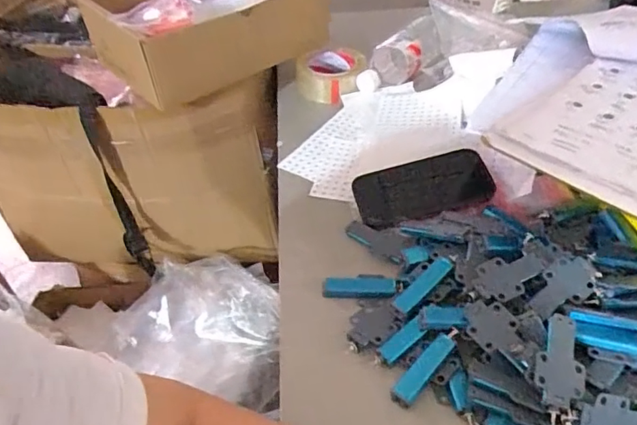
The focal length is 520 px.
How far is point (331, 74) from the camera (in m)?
0.828
